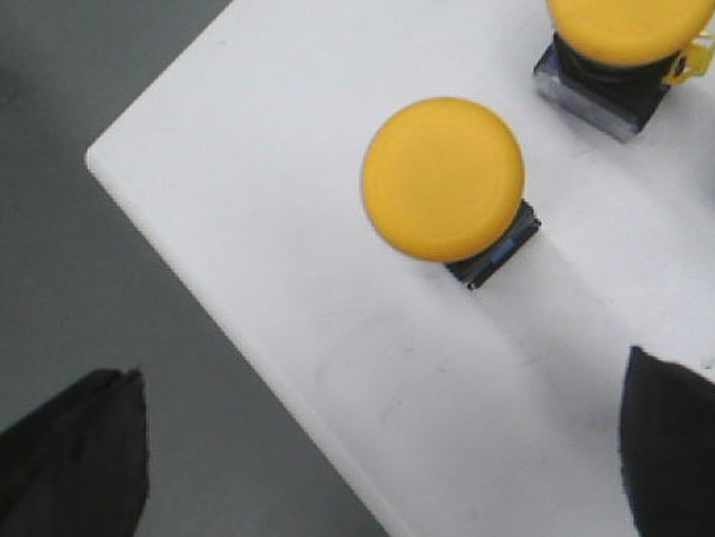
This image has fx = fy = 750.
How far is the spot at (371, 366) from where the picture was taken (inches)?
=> 9.7 inches.
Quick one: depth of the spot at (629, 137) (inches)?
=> 8.8 inches.
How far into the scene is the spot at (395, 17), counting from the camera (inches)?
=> 10.1 inches.
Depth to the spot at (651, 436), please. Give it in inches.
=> 4.1 inches.
